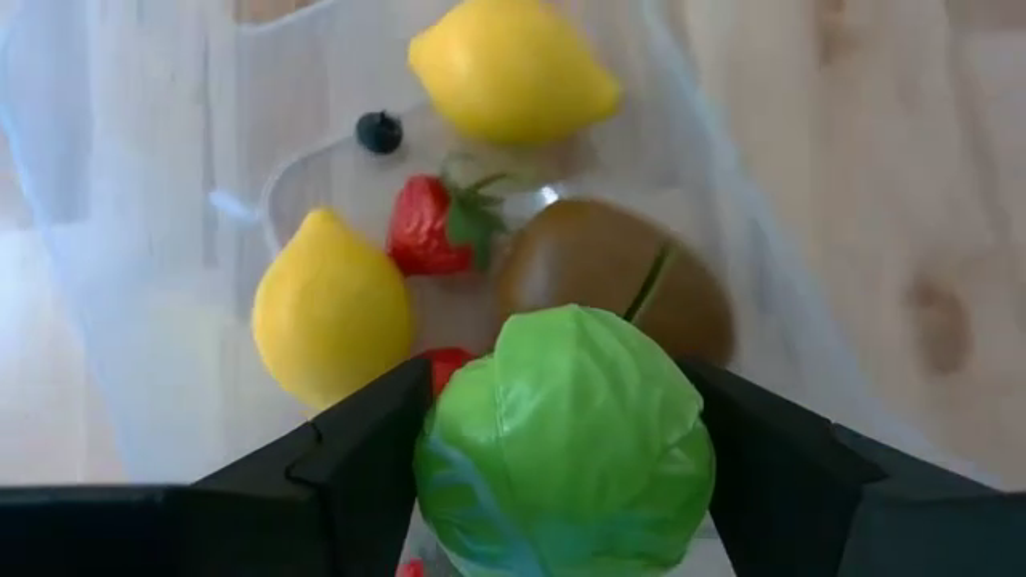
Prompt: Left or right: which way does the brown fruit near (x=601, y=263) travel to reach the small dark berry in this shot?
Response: left

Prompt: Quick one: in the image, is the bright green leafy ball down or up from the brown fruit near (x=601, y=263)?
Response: down

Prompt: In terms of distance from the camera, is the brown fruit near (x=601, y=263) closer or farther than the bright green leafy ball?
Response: farther

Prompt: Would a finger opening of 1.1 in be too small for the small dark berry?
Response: no

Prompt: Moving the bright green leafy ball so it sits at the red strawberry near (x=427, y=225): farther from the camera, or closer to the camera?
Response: farther

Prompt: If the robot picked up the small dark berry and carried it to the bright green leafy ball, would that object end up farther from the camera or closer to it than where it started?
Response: closer

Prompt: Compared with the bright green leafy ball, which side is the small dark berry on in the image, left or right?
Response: left

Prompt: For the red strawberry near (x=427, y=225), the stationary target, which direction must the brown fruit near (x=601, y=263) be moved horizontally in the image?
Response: left

